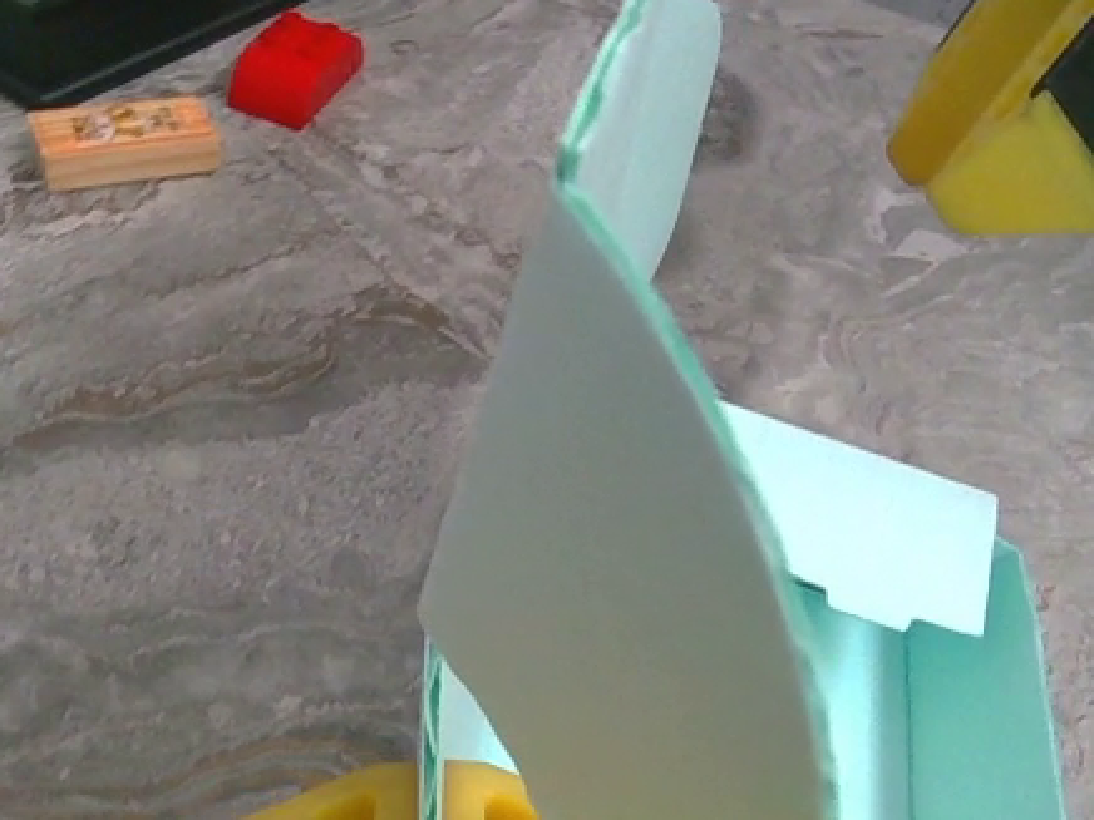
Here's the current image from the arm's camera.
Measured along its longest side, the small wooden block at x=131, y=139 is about 2.4 in.
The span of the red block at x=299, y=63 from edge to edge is 1.6 in.
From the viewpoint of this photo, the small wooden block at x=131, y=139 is 13.2 in away.
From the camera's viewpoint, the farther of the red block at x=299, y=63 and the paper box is the red block.
